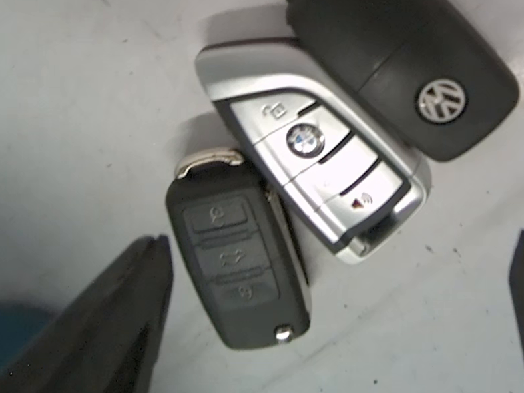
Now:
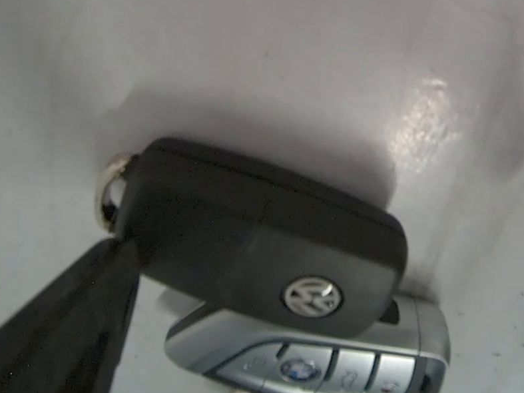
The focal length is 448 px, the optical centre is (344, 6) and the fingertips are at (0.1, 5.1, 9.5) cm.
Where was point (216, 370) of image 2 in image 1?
[233, 101]
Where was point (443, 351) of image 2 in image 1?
[424, 191]
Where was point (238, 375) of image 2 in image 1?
[249, 117]
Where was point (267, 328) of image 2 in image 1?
[320, 81]
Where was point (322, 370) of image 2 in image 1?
[323, 151]
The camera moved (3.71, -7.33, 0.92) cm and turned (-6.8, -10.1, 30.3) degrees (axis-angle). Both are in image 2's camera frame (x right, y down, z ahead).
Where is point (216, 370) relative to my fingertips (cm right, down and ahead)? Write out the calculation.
Match in image 1: (233, 101)
Lens distortion: small
With the camera's turn undone = (233, 101) rotated by (6.8, 10.1, -30.3) degrees = (359, 69)
Shift in y = 69 - 370 = -301 px
Pixels from centre = 69 - 6 = 63 px
Depth = (focal length · move down - pixels from centre · move ahead) / shift = (448 · (-7.33) - 63 · 0.92) / (-301) = (-3283.84 - 57.96) / (-301) = -3341.8 / (-301) = 11.1 cm
Right of the camera ≈ -3.2 cm
Down from the camera ≈ 8.4 cm
Offset = (right, down, depth) - fingertips = (-3.2, 8.4, 11.1) - (0.1, 5.1, 9.5) = (-3.3, 3.3, 1.6) cm
Between the fingers? no
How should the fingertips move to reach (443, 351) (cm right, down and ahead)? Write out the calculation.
Match in image 1: (424, 191)
Lens distortion: small
With the camera's turn undone = (424, 191) rotated by (6.8, 10.1, -30.3) degrees = (574, 56)
Shift in y = 56 - 351 = -295 px
Pixels from centre = 56 - 6 = 50 px
Depth = (focal length · move down - pixels from centre · move ahead) / shift = (448 · (-7.33) - 50 · 0.92) / (-295) = (-3283.84 - 46) / (-295) = -3329.84 / (-295) = 11.3 cm
Right of the camera ≈ 2.5 cm
Down from the camera ≈ 8.1 cm
Offset = (right, down, depth) - fingertips = (2.5, 8.1, 11.3) - (0.1, 5.1, 9.5) = (2.4, 3.0, 1.8) cm
Between the fingers? no
